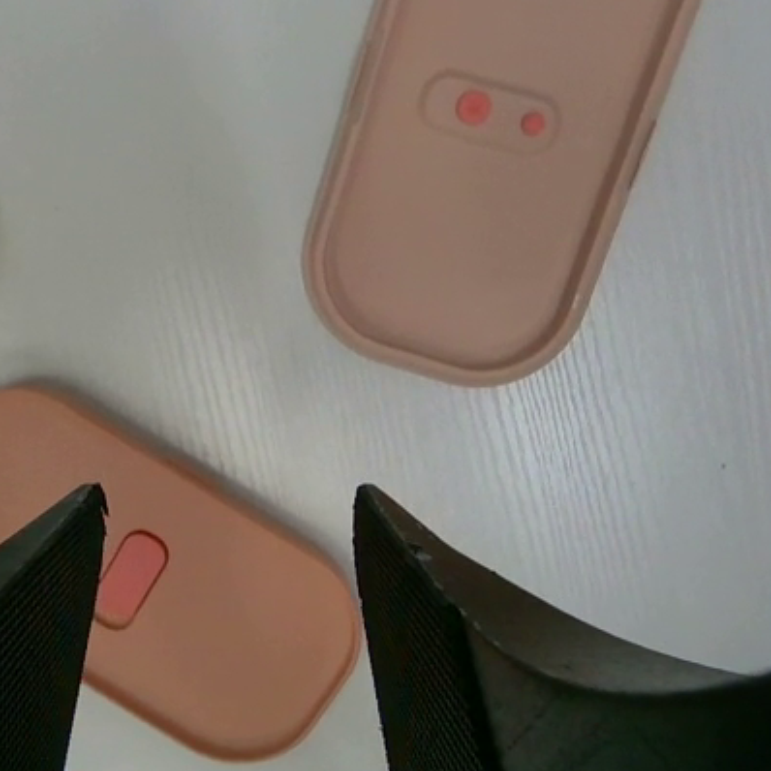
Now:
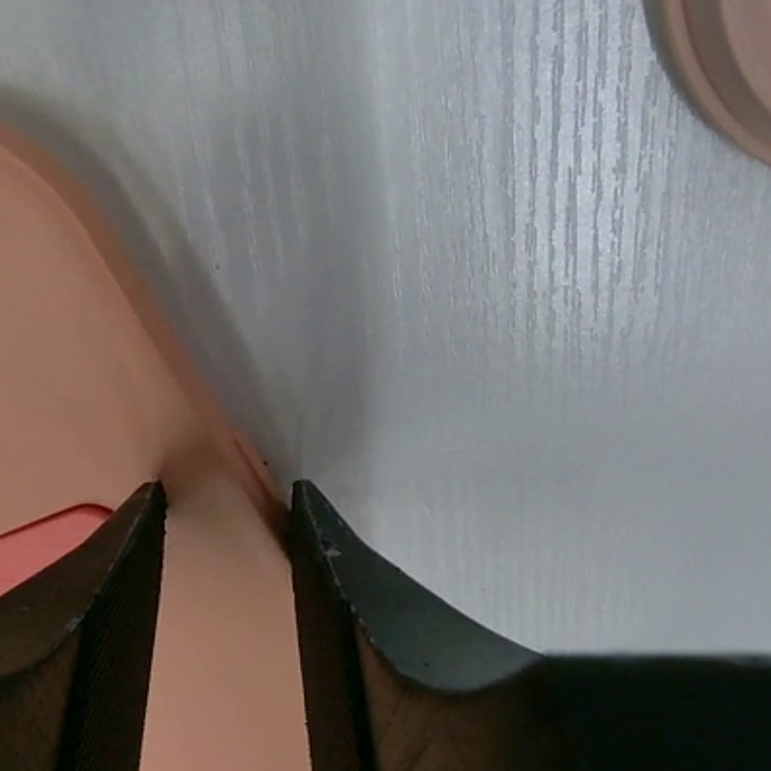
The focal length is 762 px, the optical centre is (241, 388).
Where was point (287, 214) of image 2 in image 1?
[184, 391]
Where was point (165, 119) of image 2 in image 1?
[131, 356]
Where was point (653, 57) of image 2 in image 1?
[316, 320]
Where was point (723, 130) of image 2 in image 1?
[348, 345]
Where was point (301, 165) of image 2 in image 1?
[188, 371]
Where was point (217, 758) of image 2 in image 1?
[175, 708]
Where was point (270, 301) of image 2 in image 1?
[180, 431]
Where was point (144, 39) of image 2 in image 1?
[121, 326]
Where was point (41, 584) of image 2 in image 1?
on the gripper
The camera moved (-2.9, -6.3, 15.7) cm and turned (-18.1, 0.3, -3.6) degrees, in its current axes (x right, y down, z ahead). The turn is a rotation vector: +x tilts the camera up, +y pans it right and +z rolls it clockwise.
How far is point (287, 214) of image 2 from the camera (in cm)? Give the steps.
Same point in image 1: (184, 391)
Lens distortion: small
With the camera's turn undone = (184, 391) rotated by (18.1, -0.3, 3.6) degrees = (185, 138)
Disparity in x = 185 - 287 = -102 px
Pixels from centre = 185 - 241 = -56 px
Depth = (focal length · move right - pixels from centre · move ahead) / disparity = (762 · (-2.9) - (-56) · 15.7) / (-102) = (-2209.8 - (-879.2)) / (-102) = -1330.6 / (-102) = 13.0 cm
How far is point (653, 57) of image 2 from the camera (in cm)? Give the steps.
Same point in image 1: (316, 320)
Lens distortion: small
With the camera's turn undone = (316, 320) rotated by (18.1, -0.3, 3.6) degrees = (330, 67)
Disparity in x = 330 - 653 = -323 px
Pixels from centre = 330 - 241 = 89 px
Depth = (focal length · move right - pixels from centre · move ahead) / disparity = (762 · (-2.9) - 89 · 15.7) / (-323) = (-2209.8 - 1397.3) / (-323) = -3607.1 / (-323) = 11.2 cm
